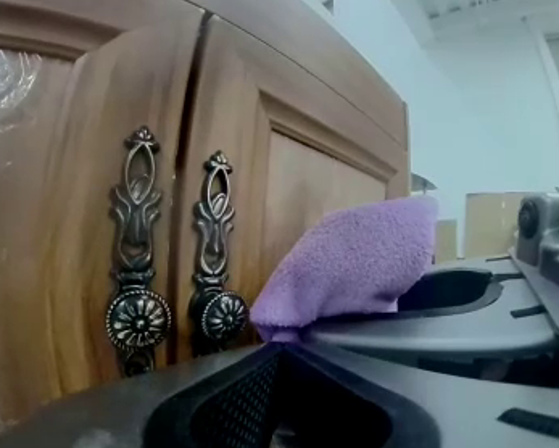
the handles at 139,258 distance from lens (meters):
0.087
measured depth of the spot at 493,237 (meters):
1.578
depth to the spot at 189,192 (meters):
0.105
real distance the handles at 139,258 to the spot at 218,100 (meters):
0.084
